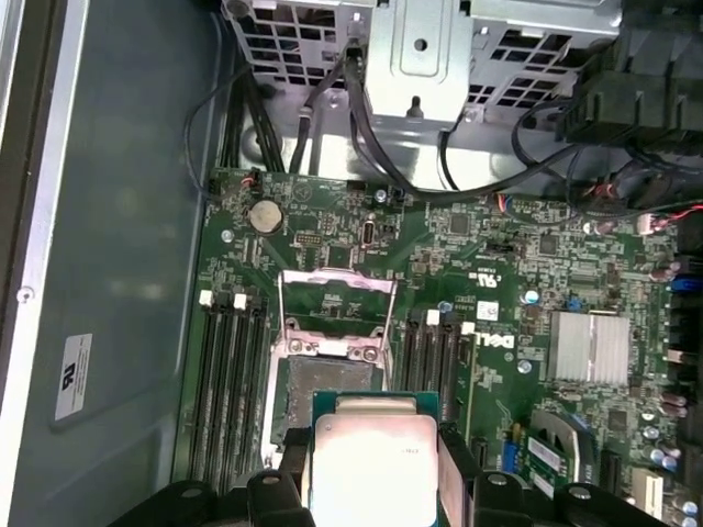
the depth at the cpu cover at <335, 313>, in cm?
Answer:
27.4cm.
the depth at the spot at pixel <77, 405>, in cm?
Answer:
16.6cm.
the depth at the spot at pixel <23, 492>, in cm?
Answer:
14.0cm.
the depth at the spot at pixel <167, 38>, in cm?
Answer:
20.8cm.
